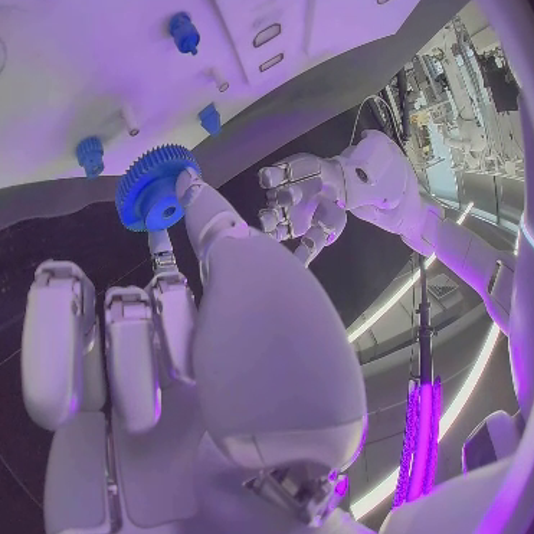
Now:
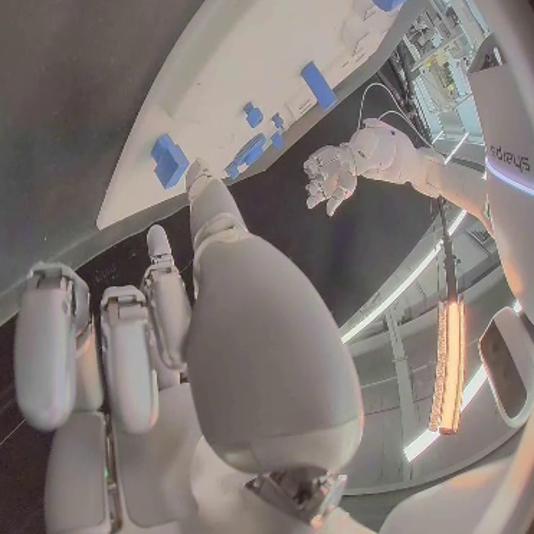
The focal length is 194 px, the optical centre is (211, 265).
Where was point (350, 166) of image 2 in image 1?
[337, 193]
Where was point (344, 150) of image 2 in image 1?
[332, 166]
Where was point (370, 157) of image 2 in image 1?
[375, 184]
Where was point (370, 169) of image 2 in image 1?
[367, 204]
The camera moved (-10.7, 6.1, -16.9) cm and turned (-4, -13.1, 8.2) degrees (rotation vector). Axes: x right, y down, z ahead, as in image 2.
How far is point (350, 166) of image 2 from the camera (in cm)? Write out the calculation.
Match in image 1: (337, 193)
Lens distortion: too large to triangulate
Depth ≈ 32.5 cm
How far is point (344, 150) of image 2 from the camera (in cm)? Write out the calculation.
Match in image 1: (332, 166)
Lens distortion: too large to triangulate
Depth ≈ 32.7 cm
